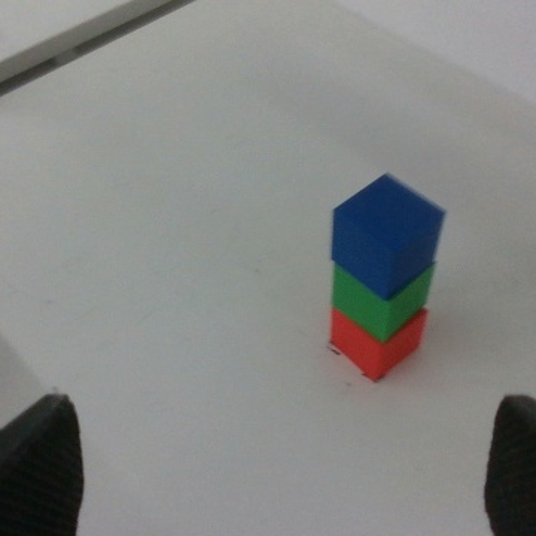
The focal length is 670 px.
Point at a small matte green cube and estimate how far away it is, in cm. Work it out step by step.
Pixel: (378, 313)
Endpoints: (332, 302), (425, 302)
Apparent size = 425 − 332 = 93 px
True size ≈ 6.4 cm
Distance from the camera = focal length × true size ÷ apparent size = 670 × 6.4 ÷ 93 = 46.1 cm
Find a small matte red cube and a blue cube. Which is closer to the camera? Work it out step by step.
Small matte red cube: pixel (375, 356), depth ≈ 48.8 cm
Blue cube: pixel (386, 230), depth ≈ 40.3 cm
Comparison: 40.3 < 48.8
Answer: blue cube
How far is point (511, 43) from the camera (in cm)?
69.0
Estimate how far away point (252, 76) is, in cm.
74.9
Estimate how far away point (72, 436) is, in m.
0.110
